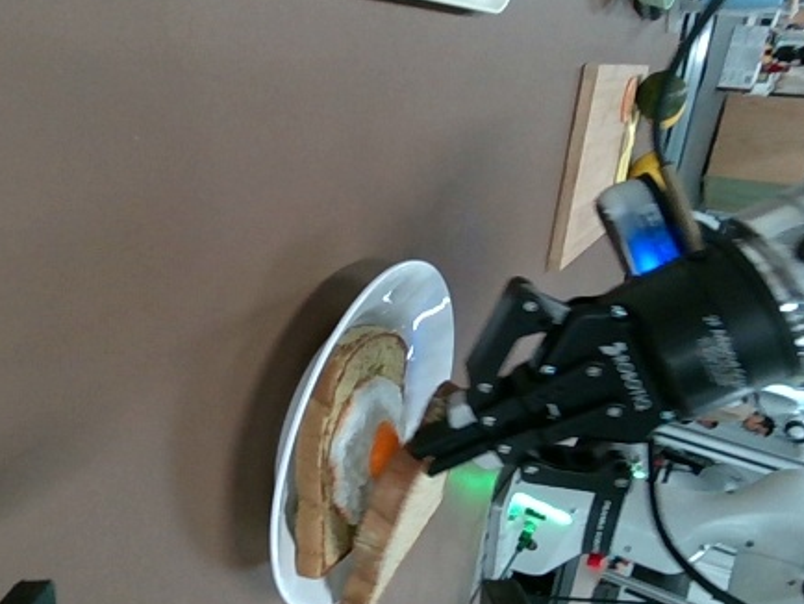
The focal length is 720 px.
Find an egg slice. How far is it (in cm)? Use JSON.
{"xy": [365, 441], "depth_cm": 43.3}
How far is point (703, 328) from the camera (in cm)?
33.4
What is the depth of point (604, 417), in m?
0.36
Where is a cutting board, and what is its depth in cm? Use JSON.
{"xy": [599, 121], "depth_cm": 84.9}
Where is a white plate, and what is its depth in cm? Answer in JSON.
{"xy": [406, 299], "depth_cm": 45.0}
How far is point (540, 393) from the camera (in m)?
0.37
